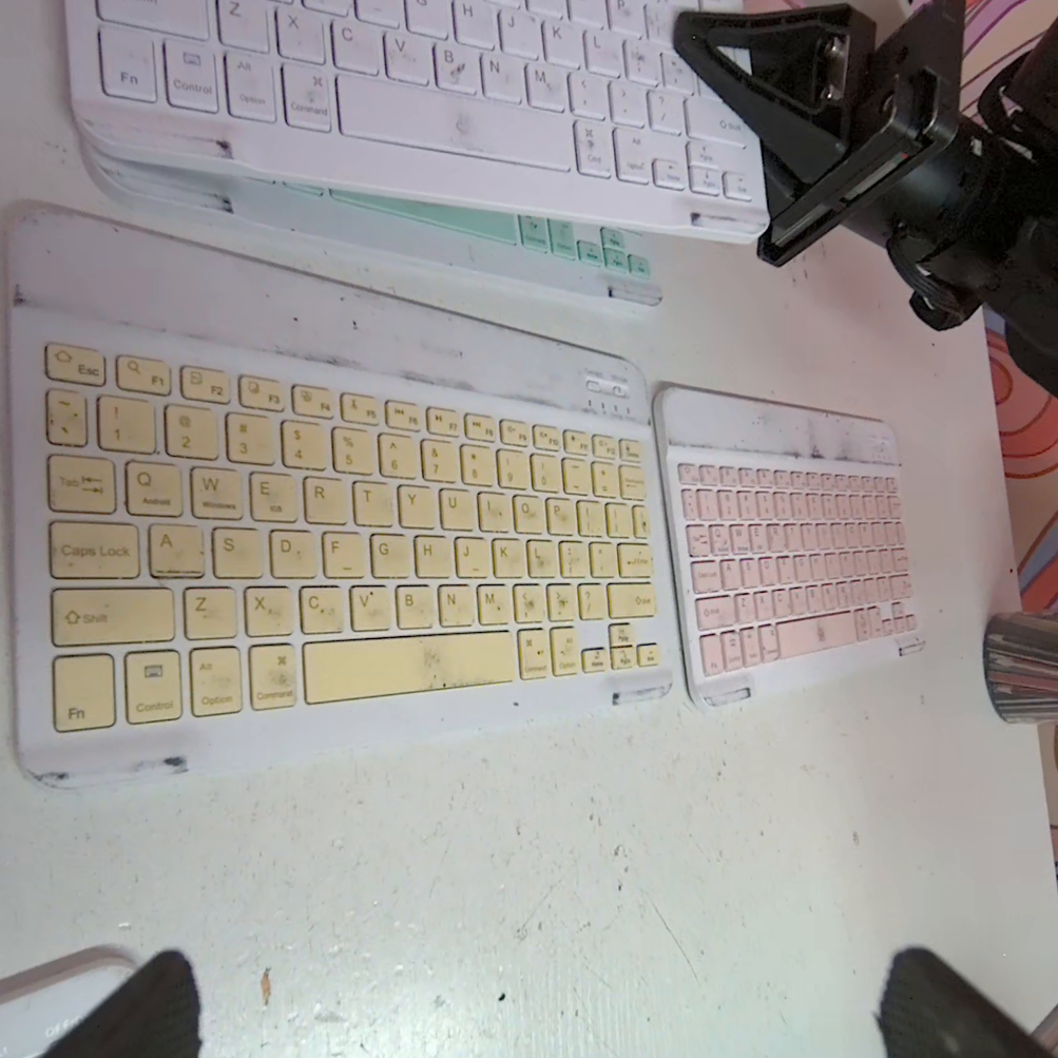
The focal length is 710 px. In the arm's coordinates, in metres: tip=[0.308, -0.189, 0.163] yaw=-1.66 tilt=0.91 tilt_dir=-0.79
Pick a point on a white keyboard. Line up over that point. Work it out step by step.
White keyboard: at (511, 92)
Spot straight below the gripper: (219, 853)
Error right in the picture ≈ 0.069 m
Error up in the picture ≈ 0.247 m
Picture right, in the arm's axes = (cos(yaw), sin(yaw)) = (cos(-1.66), sin(-1.66)) = (-0.089, -0.996)
Picture up, in the arm's axes = (-sin(yaw), cos(yaw)) = (0.996, -0.089)
Move = error right × picture right + error up × picture up = 0.069 × (-0.089, -0.996) + 0.247 × (0.996, -0.089) = (0.240, -0.091) m
Goal = tip + move = (0.308, -0.189) + (0.240, -0.091) = (0.548, -0.280) m
Length of the move = √(0.240² + (-0.091)²) = 0.257 m
Already lined up (within 0.02 m)? 0.257 ≥ 0.02, so no
